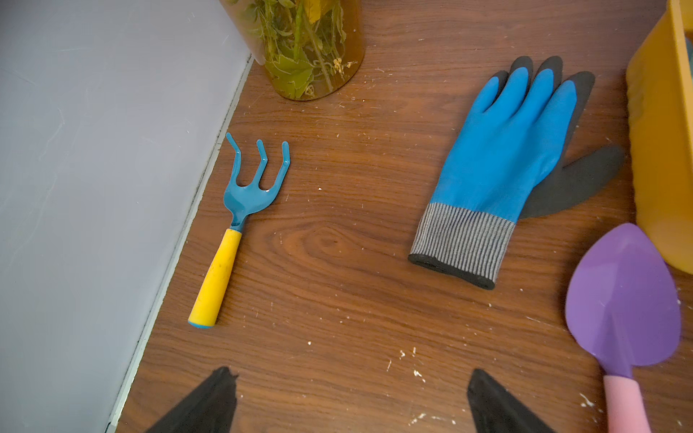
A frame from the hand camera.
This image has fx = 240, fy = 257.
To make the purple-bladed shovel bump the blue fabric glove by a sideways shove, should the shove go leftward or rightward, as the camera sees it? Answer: leftward
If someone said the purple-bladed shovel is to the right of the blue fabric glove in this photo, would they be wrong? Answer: no
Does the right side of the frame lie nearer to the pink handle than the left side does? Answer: yes
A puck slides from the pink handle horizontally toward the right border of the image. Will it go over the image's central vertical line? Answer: no
